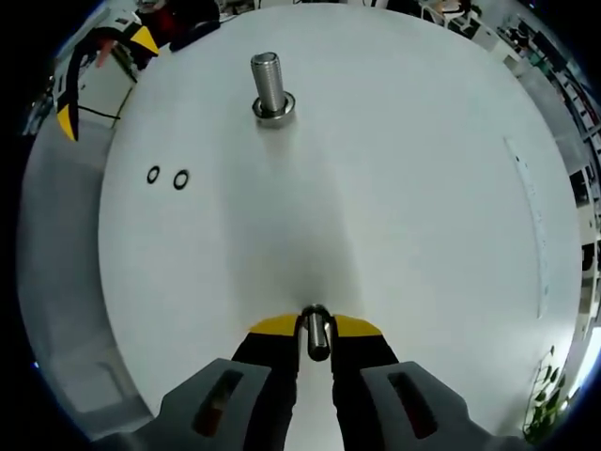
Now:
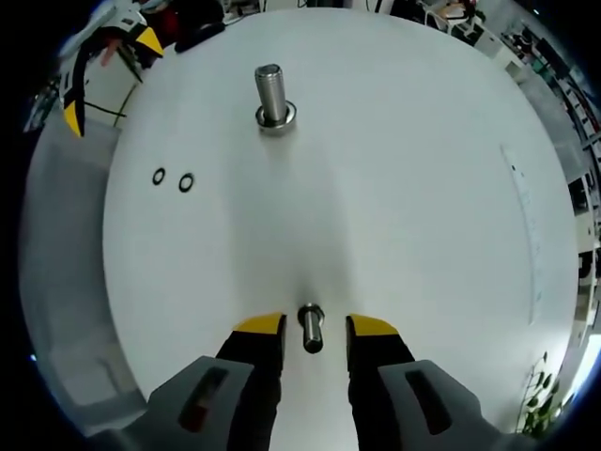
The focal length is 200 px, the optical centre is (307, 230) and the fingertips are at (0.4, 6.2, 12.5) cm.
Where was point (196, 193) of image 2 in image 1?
[192, 190]
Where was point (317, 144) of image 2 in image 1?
[316, 136]
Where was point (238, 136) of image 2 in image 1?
[235, 131]
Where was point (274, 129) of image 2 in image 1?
[272, 120]
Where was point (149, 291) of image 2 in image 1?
[147, 294]
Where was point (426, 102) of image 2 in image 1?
[427, 94]
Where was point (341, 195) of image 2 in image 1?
[343, 189]
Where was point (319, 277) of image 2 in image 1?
[320, 277]
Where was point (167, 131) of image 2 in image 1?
[163, 128]
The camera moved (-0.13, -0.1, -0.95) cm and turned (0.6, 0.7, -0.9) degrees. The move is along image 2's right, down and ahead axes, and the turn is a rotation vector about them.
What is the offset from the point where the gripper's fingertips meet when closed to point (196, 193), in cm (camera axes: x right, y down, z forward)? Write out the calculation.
Match in image 1: (192, 190)
Lens distortion: too large to triangulate
Estimated depth ≈ 15.5 cm
Right of the camera ≈ -9.7 cm
Down from the camera ≈ -3.3 cm
Offset = (right, down, depth) − fingertips = (-9.7, -3.3, 15.5) − (0.4, 6.2, 12.5) = (-10.1, -9.5, 3.0) cm
Between the fingers? no
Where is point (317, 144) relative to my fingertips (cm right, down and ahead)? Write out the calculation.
Match in image 1: (316, 136)
Lens distortion: small
Without the rotation = (316, 136) rotated by (-0.6, -0.7, 0.9) degrees = (315, 139)
Disparity in y = 139 − 144 = -5 px, too small to triangulate
Estimated depth ≈ 16.2 cm
Right of the camera ≈ 0.9 cm
Down from the camera ≈ -7.5 cm
Offset = (right, down, depth) − fingertips = (0.9, -7.5, 16.2) − (0.4, 6.2, 12.5) = (0.5, -13.7, 3.7) cm
Between the fingers? no
